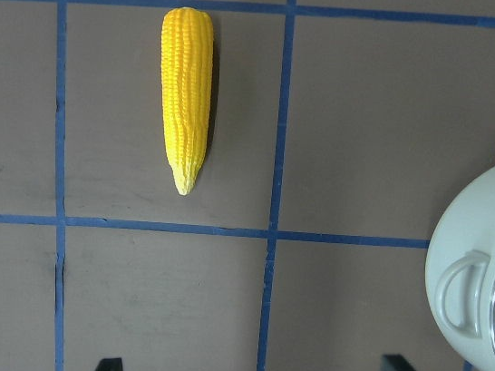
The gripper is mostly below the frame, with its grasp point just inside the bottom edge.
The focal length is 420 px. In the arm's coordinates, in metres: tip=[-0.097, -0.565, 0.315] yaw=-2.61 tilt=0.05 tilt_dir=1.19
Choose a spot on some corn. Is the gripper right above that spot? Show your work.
Corn: at (188, 27)
Where the gripper would land: (238, 227)
Error right in the picture ~ -0.049 m
Error up in the picture ~ 0.205 m
Picture right, in the arm's axes = (cos(yaw), sin(yaw)) = (cos(-2.61), sin(-2.61)) = (-0.862, -0.507)
Picture up, in the arm's axes = (-sin(yaw), cos(yaw)) = (0.507, -0.862)
Move = error right * picture right + error up * picture up = -0.049 * (-0.862, -0.507) + 0.205 * (0.507, -0.862) = (0.146, -0.152) m
Target = tip + move = (-0.097, -0.565) + (0.146, -0.152) = (0.049, -0.717) m
Distance to move = sqrt(0.146**2 + (-0.152)**2) = 0.211 m
Lined up (within 0.02 m)? 0.211 >= 0.02, so no
